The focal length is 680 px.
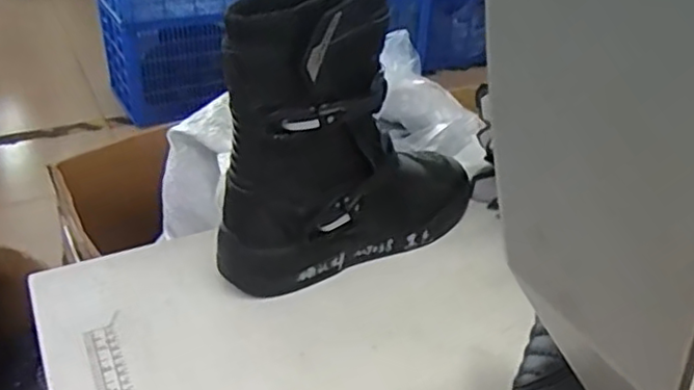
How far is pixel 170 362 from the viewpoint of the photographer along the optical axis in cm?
56.4

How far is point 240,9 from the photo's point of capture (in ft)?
1.762

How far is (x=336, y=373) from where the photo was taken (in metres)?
0.566

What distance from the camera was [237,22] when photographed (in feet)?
1.734

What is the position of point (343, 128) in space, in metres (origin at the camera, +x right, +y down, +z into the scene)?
(-0.003, -0.059, 0.602)

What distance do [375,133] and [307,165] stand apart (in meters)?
0.074

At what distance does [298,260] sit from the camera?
632 mm

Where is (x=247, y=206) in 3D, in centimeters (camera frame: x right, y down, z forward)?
(-9.0, 1.0, 62.3)

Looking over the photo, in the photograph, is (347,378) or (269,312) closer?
(347,378)

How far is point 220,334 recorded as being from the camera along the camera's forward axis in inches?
23.66

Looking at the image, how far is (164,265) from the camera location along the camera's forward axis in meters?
0.677

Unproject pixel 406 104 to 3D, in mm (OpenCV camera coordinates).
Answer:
(100, -151, 1127)

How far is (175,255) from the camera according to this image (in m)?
0.692

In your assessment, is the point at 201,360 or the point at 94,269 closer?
the point at 201,360

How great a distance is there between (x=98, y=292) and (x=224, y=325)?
0.131m

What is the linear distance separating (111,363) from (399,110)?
0.686m

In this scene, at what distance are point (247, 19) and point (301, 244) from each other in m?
0.208

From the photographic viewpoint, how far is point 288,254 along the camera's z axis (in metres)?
0.625

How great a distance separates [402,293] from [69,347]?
11.77 inches

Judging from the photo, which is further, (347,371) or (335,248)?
(335,248)

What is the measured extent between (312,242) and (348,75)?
0.159 m
